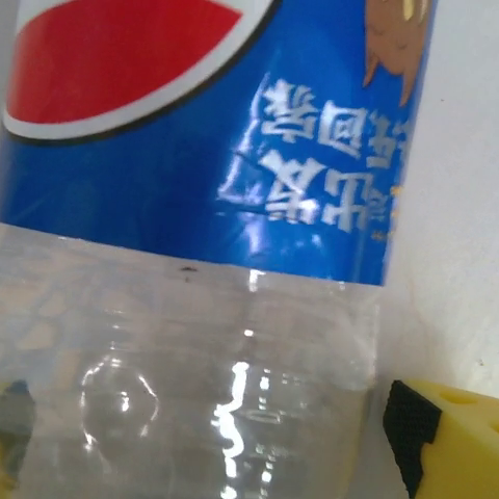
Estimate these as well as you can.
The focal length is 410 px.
[INFO] jaw tips to the bottle near x=186, y=306 forward along the tool axis: 1.3 cm
[INFO] the bottle near x=186, y=306 side-to-side offset relative to the gripper: Left 0.5 cm
[INFO] the bottle near x=186, y=306 height off gripper centerline, wrist view: Up 1.7 cm
